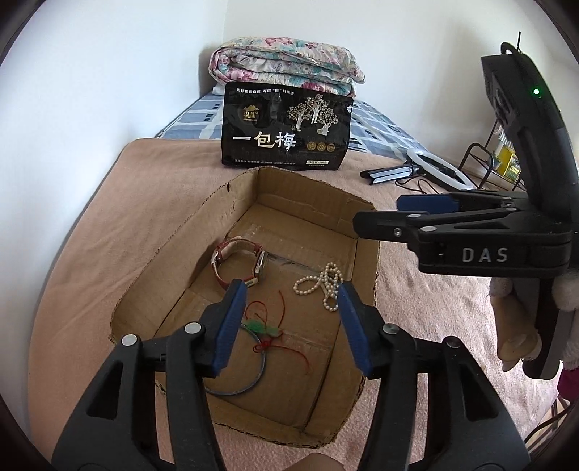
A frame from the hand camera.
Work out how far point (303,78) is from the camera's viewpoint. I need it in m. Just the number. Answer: 0.881
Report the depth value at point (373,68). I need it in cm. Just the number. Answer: 118.6
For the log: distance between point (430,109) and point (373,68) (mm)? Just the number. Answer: 633
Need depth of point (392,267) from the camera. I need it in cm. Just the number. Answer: 27.1
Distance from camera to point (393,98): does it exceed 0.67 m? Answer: yes
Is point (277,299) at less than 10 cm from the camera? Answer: no
